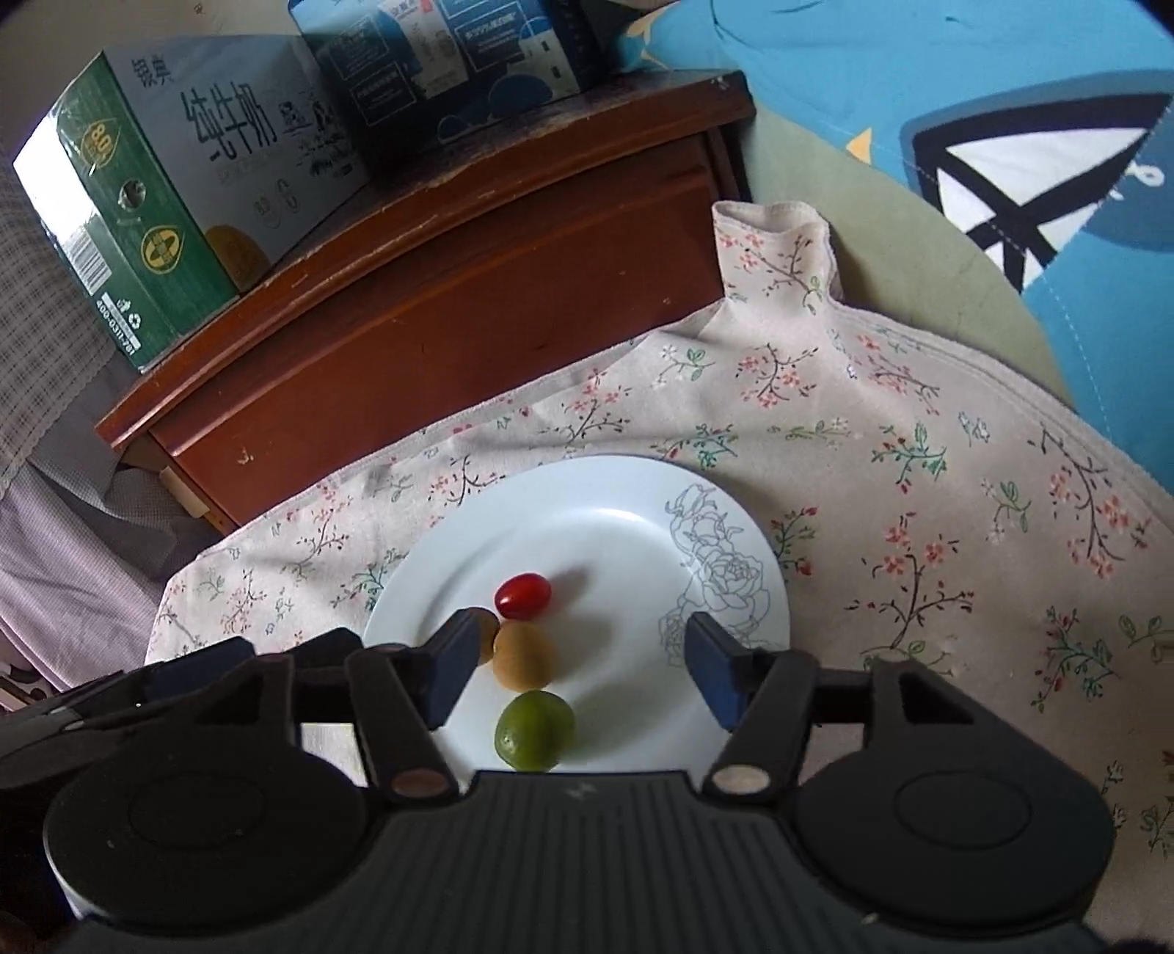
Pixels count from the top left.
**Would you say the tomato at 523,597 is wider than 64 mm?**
nope

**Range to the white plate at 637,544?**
26 cm

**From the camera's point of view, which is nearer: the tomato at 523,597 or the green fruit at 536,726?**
the green fruit

